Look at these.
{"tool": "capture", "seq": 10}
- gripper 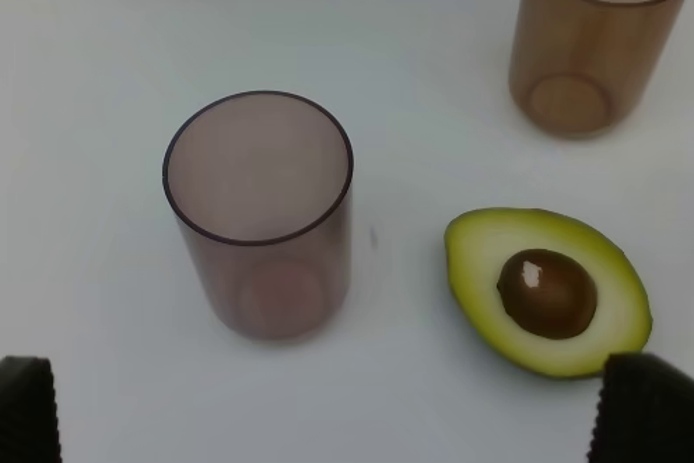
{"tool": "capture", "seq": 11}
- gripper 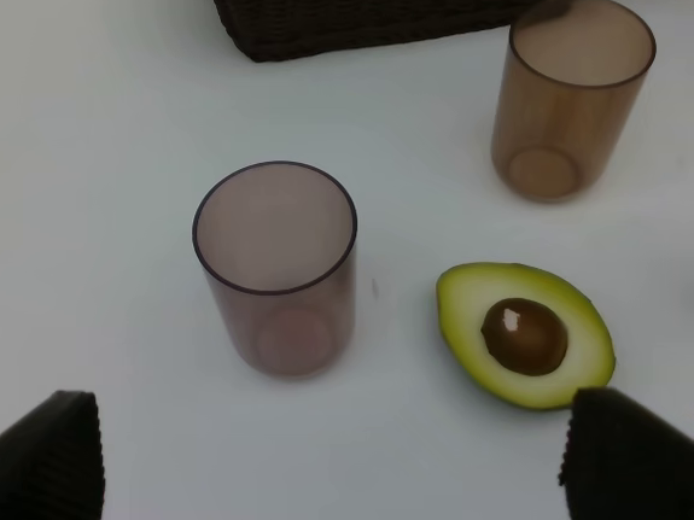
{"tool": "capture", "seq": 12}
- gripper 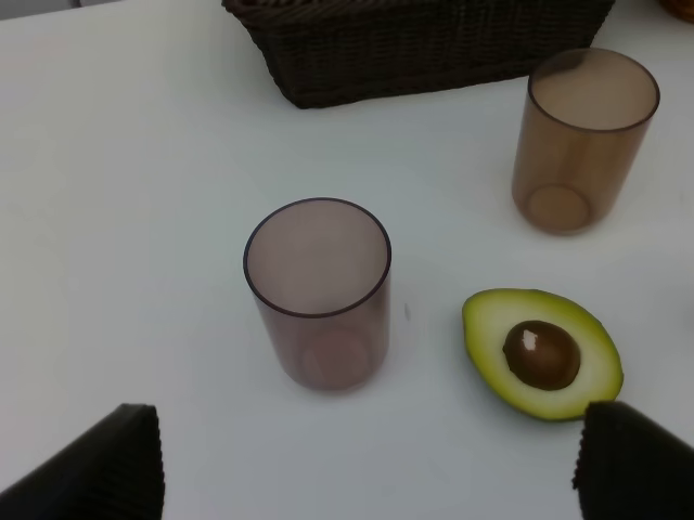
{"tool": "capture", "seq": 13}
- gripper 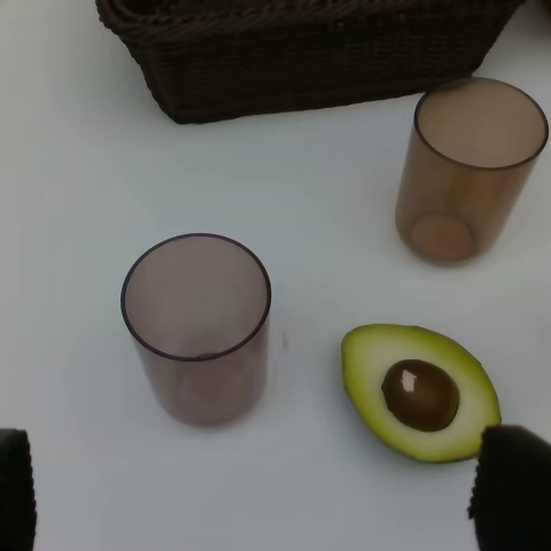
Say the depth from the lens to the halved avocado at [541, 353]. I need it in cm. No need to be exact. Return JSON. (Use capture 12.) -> {"estimate_cm": 34}
